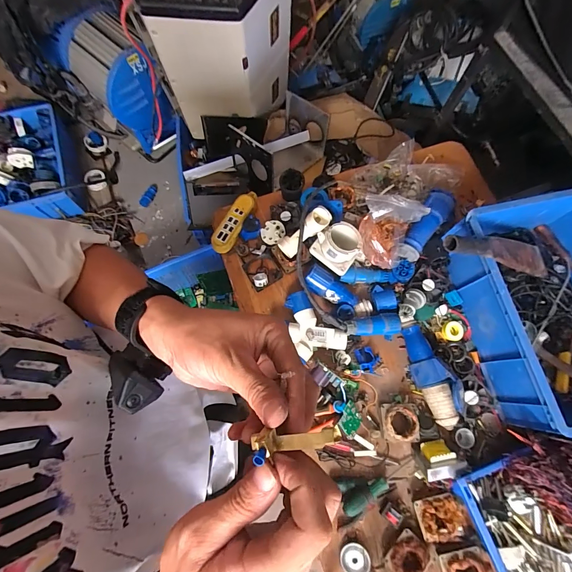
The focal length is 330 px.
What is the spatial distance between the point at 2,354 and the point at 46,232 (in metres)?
0.149

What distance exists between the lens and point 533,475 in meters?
0.652

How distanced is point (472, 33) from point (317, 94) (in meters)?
0.620

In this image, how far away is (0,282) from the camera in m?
0.268

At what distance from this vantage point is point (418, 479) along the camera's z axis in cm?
73.6

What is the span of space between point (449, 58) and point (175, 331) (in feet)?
5.269

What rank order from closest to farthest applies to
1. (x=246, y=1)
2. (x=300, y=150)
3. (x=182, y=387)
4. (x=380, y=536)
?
(x=182, y=387)
(x=380, y=536)
(x=246, y=1)
(x=300, y=150)

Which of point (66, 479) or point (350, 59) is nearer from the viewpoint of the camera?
point (66, 479)

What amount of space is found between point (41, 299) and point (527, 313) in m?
0.937

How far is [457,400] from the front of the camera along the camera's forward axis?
27.96 inches

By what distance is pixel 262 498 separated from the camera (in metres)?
0.172

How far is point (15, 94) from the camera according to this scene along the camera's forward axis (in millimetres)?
1730

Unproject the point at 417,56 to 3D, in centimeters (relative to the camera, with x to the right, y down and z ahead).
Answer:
(54.7, -95.2, 136.4)

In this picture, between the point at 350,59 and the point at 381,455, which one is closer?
the point at 381,455

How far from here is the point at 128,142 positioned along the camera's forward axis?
1714mm

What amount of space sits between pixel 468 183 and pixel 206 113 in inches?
37.52

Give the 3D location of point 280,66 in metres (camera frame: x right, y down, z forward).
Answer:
(-0.020, -0.839, 1.251)

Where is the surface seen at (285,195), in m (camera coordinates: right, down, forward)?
(-0.001, -0.245, 0.885)

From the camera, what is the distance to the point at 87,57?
4.311 ft

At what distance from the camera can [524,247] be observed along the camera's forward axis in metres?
0.790

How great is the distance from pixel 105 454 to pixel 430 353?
702 mm

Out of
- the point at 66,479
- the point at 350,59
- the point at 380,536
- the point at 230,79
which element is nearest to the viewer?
the point at 66,479

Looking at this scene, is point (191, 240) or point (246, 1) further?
point (191, 240)
